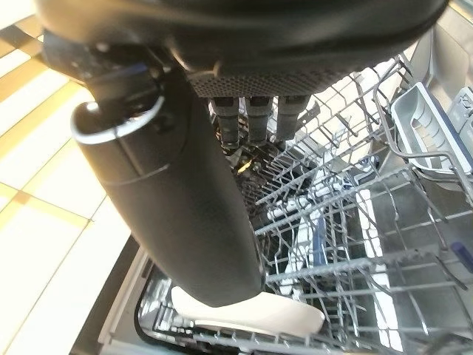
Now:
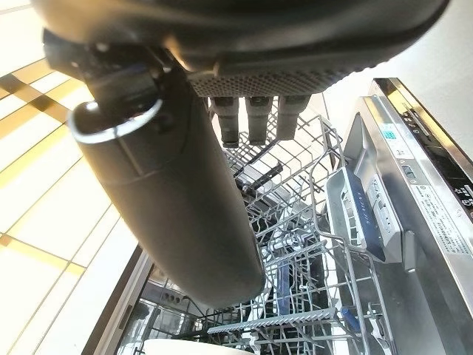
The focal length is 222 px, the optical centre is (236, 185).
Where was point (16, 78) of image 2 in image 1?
[21, 30]
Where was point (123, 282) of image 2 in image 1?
hidden
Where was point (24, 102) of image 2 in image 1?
[29, 57]
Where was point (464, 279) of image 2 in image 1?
out of view
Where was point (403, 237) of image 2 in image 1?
out of view
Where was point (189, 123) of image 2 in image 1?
on the gripper
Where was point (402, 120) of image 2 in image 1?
out of view
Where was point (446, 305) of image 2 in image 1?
out of view
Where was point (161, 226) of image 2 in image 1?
on the gripper
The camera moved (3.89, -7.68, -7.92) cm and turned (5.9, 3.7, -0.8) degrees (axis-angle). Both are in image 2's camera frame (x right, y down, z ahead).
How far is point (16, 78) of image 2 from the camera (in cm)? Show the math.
Same point in image 1: (21, 30)
Lens distortion: too large to triangulate
Depth by eye ≈ 94.3 cm
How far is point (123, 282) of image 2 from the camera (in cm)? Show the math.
Same point in image 1: hidden, so can't triangulate
Depth by eye ≈ 36.4 cm
